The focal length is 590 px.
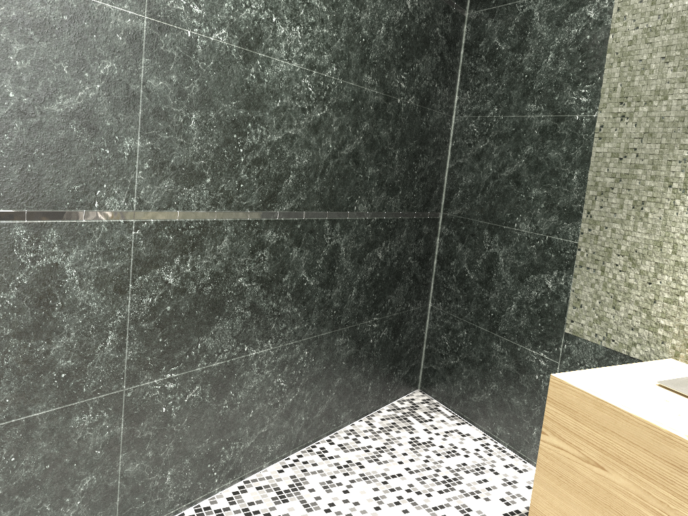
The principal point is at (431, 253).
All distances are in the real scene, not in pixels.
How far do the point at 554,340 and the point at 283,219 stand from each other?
4.30 feet

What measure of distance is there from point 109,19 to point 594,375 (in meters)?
1.73

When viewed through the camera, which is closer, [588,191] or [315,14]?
[315,14]

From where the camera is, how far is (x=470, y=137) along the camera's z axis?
126 inches

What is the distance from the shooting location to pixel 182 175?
1.84 m

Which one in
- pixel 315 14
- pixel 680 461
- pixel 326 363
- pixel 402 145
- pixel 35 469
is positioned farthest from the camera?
pixel 402 145

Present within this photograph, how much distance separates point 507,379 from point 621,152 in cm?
123

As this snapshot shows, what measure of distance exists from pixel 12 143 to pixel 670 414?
1811 millimetres

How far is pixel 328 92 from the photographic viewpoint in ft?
7.77

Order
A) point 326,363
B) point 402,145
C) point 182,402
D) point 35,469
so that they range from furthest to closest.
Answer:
1. point 402,145
2. point 326,363
3. point 182,402
4. point 35,469

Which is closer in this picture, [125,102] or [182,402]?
[125,102]

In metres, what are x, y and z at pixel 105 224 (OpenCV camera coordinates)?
(-0.92, -0.08, 1.65)

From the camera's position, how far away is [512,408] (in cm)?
288

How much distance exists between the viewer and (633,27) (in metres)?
2.36

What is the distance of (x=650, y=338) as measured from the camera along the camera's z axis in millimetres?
2261

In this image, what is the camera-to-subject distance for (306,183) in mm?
2353

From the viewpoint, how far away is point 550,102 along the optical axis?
2.72 meters

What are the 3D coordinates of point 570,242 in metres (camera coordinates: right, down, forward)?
(0.62, -0.05, 2.60)

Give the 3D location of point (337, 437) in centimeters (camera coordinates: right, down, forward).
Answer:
(-45, 88, 280)

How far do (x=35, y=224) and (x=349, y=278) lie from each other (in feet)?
4.59

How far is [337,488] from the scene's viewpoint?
237 cm

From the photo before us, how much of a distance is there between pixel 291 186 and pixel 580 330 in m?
1.35
